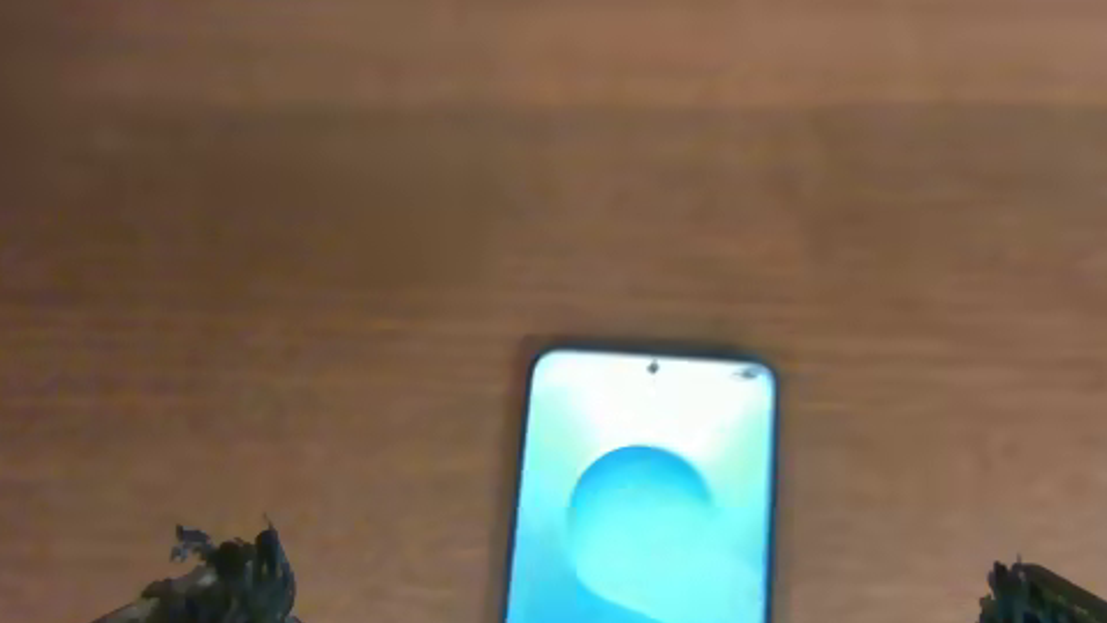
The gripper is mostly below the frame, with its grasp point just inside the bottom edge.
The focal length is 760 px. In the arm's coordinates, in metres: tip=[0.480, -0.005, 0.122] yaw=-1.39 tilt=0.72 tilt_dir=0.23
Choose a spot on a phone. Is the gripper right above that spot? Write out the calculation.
Phone: pixel (640, 540)
Where the gripper would land: (662, 561)
Error right in the picture ≈ -0.007 m
Error up in the picture ≈ 0.006 m
Picture right, in the arm's axes = (cos(yaw), sin(yaw)) = (cos(-1.39), sin(-1.39)) = (0.180, -0.984)
Picture up, in the arm's axes = (-sin(yaw), cos(yaw)) = (0.984, 0.180)
Move = error right · picture right + error up · picture up = -0.007 · (0.180, -0.984) + 0.006 · (0.984, 0.180) = (0.005, 0.008) m
Goal = tip + move = (0.480, -0.005) + (0.005, 0.008) = (0.485, 0.003) m
Distance to move = √(0.005² + 0.008²) = 0.009 m
Lined up (within 0.02 m)? 0.009 < 0.02, so yes
